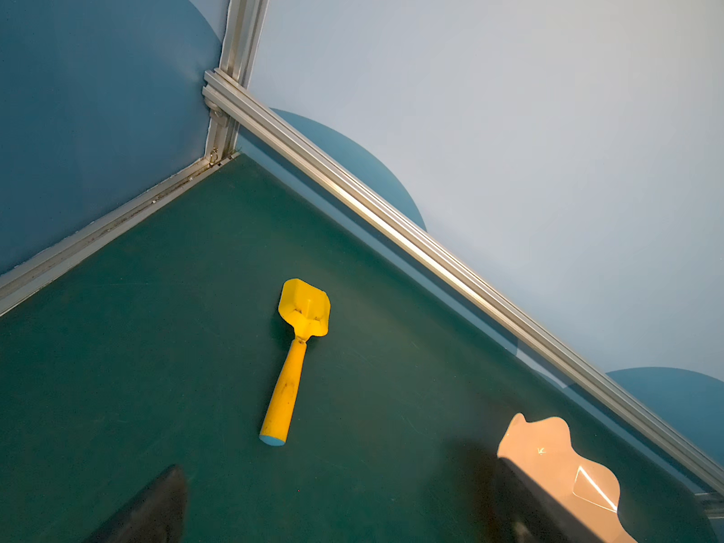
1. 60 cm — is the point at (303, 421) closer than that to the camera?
Yes.
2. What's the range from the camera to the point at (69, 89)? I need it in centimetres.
24.7
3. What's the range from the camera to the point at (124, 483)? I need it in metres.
0.210
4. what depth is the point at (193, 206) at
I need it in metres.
0.370
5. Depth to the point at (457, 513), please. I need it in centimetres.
33.9
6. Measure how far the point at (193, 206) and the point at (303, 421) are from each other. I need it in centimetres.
27.6
